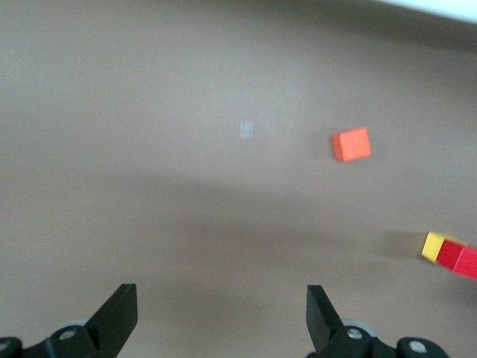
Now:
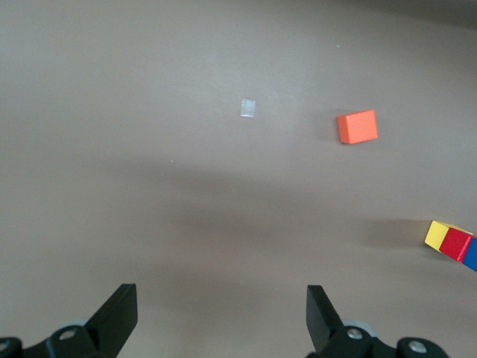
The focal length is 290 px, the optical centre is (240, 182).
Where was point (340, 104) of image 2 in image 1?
[334, 123]
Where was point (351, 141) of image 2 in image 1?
[345, 158]
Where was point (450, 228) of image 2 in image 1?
[445, 240]
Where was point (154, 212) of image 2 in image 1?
[158, 229]
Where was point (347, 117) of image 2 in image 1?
[341, 135]
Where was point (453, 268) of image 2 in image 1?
[450, 279]
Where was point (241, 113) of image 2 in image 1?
[240, 134]
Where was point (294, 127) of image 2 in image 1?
[290, 145]
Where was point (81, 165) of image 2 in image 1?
[88, 185]
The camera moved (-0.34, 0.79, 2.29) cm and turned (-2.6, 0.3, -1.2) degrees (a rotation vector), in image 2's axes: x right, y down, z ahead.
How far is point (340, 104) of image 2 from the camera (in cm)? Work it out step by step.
Match in image 1: (334, 123)
Lens distortion: small
Corrected for the turn = (334, 123) rotated by (2.6, -0.3, 1.2) degrees = (335, 111)
Disparity in y = 111 - 104 = 7 px, too small to triangulate
Depth ≈ 53.1 cm
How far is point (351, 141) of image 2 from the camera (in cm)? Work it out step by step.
Match in image 1: (345, 158)
Lens distortion: small
Corrected for the turn = (345, 158) rotated by (2.6, -0.3, 1.2) degrees = (344, 147)
Disparity in x = 344 - 351 = -7 px, too small to triangulate
Depth ≈ 49.6 cm
